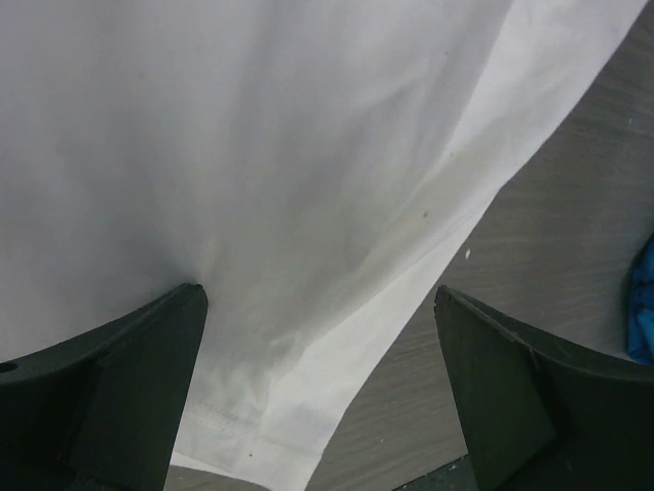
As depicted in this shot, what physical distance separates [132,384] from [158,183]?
2.57 inches

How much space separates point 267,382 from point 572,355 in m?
0.142

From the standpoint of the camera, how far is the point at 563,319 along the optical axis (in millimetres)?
356

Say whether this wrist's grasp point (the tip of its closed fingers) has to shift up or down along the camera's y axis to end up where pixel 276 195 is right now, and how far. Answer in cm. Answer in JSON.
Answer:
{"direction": "up", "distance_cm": 3.8}

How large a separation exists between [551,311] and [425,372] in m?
0.147

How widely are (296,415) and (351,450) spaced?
0.064 m

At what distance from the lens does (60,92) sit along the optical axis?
0.110 meters

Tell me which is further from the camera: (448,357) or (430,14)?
(430,14)

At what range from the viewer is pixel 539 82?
0.210 meters

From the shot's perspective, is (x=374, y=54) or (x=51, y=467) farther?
(x=374, y=54)

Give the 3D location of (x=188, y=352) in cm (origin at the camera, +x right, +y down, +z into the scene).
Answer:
(-4.7, 3.5, 13.3)

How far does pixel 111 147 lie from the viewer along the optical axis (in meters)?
0.121

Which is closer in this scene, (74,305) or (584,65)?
(74,305)

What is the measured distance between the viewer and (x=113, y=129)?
120 mm

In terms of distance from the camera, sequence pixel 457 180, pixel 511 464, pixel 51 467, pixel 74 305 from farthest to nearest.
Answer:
pixel 457 180 > pixel 74 305 > pixel 511 464 > pixel 51 467

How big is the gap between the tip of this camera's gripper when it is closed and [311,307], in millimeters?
40

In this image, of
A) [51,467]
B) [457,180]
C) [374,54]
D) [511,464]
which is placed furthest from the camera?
[457,180]

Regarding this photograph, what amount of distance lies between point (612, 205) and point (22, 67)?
0.386 m

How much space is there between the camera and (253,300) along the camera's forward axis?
16.8 centimetres

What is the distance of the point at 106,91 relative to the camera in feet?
0.379

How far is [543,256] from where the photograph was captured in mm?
294

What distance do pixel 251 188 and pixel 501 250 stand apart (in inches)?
7.11

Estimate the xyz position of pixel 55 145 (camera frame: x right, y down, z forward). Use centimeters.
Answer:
(-7.8, -2.9, 11.4)

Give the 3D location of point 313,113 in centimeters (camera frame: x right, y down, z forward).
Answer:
(-0.6, -5.1, 15.3)

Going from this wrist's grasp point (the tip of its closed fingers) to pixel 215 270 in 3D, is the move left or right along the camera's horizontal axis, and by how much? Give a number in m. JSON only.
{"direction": "left", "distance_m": 0.040}

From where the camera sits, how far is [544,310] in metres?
0.327

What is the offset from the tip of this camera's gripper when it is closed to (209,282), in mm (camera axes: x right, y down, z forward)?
(-42, -5, 6)
